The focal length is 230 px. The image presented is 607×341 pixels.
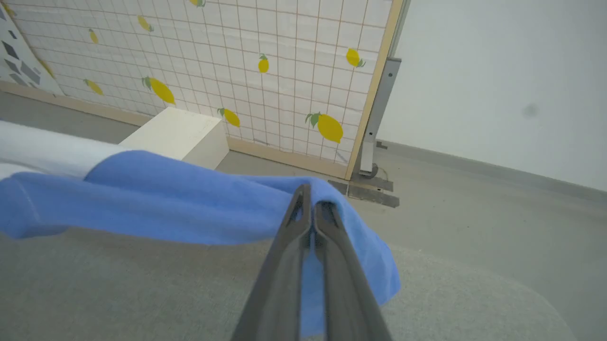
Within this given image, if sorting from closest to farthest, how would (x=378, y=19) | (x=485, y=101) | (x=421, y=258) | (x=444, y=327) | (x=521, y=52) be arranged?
(x=444, y=327) < (x=421, y=258) < (x=378, y=19) < (x=521, y=52) < (x=485, y=101)

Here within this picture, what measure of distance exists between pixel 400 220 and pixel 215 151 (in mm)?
650

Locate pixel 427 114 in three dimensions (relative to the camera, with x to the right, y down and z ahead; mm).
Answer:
(414, -182, 773)

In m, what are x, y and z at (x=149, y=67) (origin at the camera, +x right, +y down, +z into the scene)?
(-0.490, -0.324, 0.730)

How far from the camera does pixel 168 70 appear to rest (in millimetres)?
719

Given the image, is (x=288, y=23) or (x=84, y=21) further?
(x=84, y=21)

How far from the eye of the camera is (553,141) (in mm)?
712

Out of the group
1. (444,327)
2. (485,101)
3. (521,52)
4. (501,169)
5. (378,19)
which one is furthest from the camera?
(501,169)

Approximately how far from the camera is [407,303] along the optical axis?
9.16 inches

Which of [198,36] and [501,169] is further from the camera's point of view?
[501,169]

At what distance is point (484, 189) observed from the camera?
2.695 feet

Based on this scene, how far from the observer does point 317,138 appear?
73.1 centimetres

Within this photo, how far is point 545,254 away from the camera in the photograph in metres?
0.66

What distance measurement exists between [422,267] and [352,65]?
1.511ft

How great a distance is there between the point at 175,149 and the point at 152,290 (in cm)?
54.3

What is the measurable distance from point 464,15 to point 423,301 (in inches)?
26.94

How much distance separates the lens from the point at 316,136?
730 mm

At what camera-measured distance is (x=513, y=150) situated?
770mm

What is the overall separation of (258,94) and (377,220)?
1.719 feet

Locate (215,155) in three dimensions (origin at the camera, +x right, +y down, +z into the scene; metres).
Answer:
(-0.307, -0.048, 0.816)

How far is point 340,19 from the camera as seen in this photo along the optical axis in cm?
49.6

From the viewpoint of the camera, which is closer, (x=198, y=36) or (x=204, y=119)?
(x=198, y=36)

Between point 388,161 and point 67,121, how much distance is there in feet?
4.49
